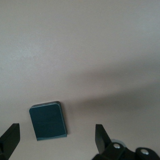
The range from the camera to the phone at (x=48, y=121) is 29.0 cm.
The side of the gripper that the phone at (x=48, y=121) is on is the left.
